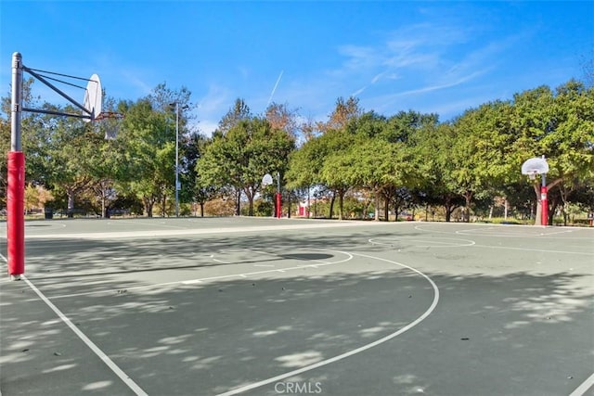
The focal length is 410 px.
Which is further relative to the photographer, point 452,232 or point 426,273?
point 452,232

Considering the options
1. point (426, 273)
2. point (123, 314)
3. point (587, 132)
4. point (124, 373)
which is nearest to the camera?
point (124, 373)

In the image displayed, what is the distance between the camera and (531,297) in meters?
5.99

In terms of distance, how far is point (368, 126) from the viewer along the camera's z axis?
38.5 m

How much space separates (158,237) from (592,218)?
35.5 m

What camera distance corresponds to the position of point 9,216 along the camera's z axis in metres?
6.61

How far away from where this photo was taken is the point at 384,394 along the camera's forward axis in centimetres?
294

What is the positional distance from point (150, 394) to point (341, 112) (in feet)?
144

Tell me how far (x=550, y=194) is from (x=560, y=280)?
1221 inches

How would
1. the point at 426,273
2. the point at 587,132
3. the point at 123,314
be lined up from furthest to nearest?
the point at 587,132
the point at 426,273
the point at 123,314

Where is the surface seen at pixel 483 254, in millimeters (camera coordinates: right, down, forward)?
(5045, 1535, 11008)

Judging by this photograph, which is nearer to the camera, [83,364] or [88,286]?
[83,364]

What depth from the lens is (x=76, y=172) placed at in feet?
102

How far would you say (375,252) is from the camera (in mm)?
11375

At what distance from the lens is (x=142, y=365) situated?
11.2 ft

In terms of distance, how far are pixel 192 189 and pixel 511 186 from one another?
96.6 ft

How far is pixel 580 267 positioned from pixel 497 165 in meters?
19.2

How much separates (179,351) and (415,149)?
31.2 metres

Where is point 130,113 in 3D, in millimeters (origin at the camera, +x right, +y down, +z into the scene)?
(-15734, -7976, 38344)

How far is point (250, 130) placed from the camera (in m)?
40.0

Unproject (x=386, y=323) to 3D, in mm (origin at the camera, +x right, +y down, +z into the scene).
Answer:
(1031, 1443, 4676)

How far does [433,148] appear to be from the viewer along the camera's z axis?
1385 inches

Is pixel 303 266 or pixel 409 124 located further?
pixel 409 124
